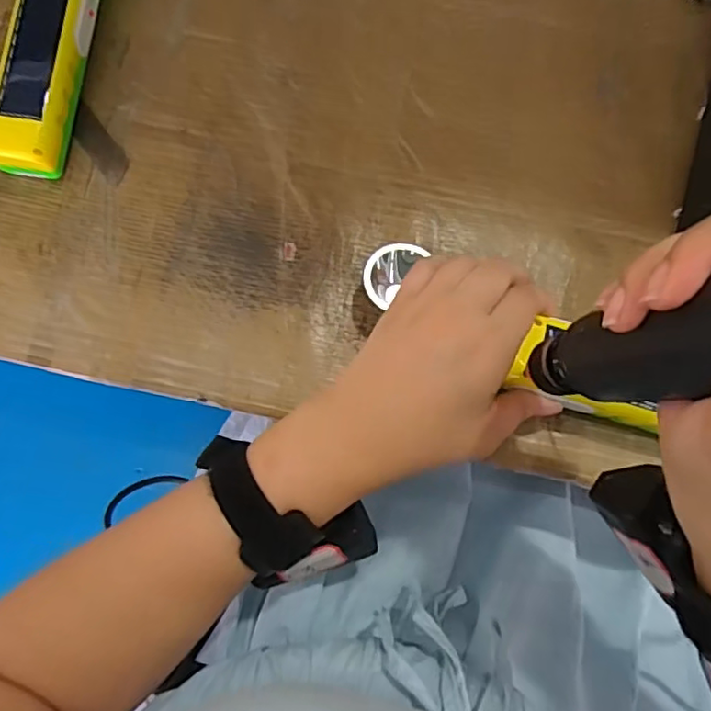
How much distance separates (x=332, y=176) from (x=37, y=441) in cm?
144.2

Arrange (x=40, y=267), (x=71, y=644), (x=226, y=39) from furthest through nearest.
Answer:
(x=226, y=39)
(x=40, y=267)
(x=71, y=644)

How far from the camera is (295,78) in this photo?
38.7 centimetres

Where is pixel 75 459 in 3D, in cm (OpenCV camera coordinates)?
(-76.0, 28.2, 161.3)

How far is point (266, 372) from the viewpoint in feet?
1.147

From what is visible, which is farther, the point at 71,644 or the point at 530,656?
the point at 530,656

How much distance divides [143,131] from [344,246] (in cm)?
15.2

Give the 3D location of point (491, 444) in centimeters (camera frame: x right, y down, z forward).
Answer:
(6.8, 4.4, 31.0)

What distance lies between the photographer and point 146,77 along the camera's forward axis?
1.255ft

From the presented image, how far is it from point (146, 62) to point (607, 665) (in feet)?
1.581

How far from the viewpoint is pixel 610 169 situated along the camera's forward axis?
384 millimetres

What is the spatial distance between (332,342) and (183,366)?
89 millimetres

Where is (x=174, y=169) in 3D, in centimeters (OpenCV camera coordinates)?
(-11.6, -11.9, 37.2)

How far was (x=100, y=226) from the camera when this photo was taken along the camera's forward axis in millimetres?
364

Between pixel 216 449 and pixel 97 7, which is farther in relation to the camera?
pixel 97 7

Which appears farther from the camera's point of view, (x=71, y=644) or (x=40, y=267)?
(x=40, y=267)

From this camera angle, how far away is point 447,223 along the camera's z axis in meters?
0.377

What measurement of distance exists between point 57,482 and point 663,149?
165.5 cm

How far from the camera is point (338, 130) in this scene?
1.253 ft

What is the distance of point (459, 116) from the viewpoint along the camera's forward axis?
0.391 m

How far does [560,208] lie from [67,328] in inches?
12.24

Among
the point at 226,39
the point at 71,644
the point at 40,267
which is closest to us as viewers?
the point at 71,644

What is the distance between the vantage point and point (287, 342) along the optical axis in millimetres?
354
